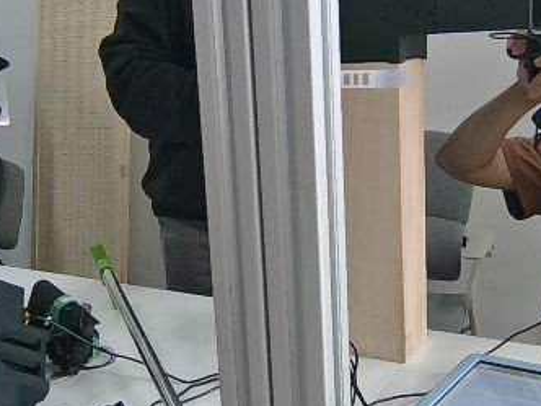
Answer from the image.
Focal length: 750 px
- How far from point <416, 28> is point <119, 157>? I need it in metres.
- around 1.87 m
- Point <458, 268> and point <416, 28>: which of them is farther from the lens?
- point <458, 268>
- Let me know the depth of point <527, 165>. I need it in metres.
- around 1.34 m
